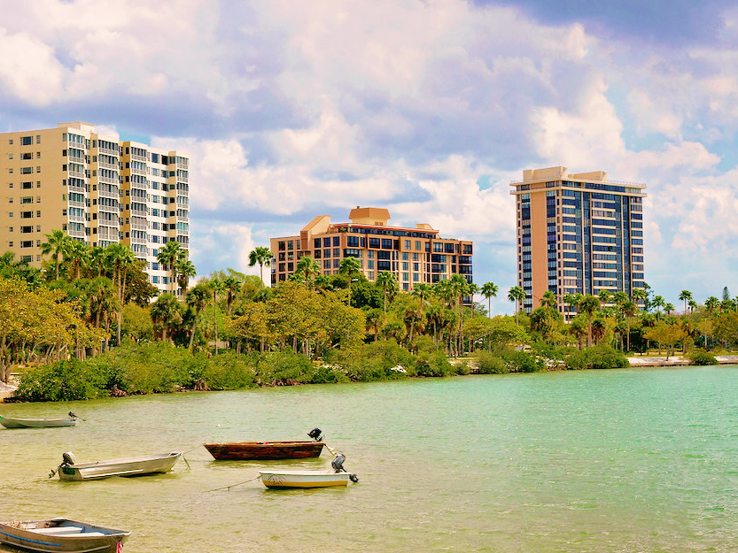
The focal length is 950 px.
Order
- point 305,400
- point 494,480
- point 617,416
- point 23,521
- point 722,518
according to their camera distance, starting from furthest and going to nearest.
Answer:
point 305,400, point 617,416, point 494,480, point 722,518, point 23,521

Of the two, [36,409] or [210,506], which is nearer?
[210,506]

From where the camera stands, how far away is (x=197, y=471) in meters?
36.1

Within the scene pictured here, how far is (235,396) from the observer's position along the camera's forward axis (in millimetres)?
79480

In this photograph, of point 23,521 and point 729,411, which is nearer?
point 23,521

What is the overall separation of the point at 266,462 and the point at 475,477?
8651mm

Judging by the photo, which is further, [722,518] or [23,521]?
[722,518]

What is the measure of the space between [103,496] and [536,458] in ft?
62.9

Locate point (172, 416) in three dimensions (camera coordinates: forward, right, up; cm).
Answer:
(6034, -1250, -889)

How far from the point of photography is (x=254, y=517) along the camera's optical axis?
2733 centimetres

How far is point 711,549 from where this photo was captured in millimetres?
23869

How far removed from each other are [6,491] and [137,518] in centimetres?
666

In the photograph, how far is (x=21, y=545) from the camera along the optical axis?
70.9 ft

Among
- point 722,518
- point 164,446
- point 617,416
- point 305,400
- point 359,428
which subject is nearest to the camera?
point 722,518

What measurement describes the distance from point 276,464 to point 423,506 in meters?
10.4

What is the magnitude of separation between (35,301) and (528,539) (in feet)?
190

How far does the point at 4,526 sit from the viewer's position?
22.0 m

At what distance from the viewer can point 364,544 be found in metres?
24.1

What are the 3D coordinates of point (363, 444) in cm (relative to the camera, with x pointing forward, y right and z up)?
(4559, -26, -806)

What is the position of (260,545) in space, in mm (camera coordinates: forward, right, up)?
(23856, -2715, -6758)

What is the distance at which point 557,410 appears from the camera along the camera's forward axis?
67.7m

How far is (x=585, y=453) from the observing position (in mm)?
43262

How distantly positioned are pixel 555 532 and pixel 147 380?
191 ft
